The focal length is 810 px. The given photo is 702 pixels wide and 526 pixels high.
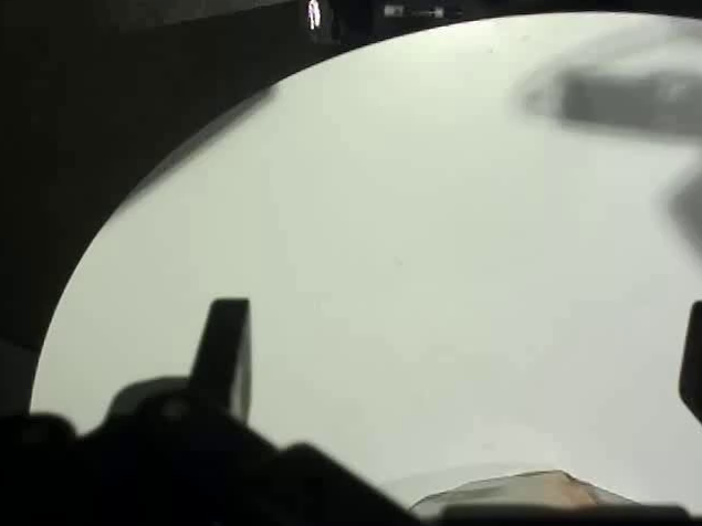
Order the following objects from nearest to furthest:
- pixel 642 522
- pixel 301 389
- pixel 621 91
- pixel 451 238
pixel 642 522
pixel 621 91
pixel 451 238
pixel 301 389

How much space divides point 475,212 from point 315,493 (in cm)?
52.9

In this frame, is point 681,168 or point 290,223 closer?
point 681,168

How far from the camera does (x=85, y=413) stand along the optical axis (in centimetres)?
77.7

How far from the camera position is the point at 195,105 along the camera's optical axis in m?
1.502

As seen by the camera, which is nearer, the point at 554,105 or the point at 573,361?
the point at 554,105

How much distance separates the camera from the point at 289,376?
701 millimetres

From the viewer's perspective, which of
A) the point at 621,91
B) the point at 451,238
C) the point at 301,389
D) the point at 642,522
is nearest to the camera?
the point at 642,522

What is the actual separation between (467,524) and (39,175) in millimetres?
1689

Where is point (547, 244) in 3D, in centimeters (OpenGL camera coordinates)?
(14.5, 1.4, -60.5)

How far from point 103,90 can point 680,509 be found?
1269 millimetres

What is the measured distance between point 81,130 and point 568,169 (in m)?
1.231

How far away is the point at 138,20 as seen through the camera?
0.589 meters

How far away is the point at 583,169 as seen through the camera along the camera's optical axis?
1.894 ft

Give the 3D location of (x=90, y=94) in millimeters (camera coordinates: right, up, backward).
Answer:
(-508, 328, -1543)

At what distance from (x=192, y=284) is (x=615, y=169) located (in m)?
0.352

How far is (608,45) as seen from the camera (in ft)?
1.777

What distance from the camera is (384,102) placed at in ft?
1.943

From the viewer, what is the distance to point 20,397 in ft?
6.143

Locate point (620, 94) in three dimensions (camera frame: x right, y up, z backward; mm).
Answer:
(182, 115, -552)

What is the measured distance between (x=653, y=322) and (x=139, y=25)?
43.8 centimetres

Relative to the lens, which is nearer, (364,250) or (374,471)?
(364,250)

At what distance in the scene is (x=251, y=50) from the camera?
4.722ft
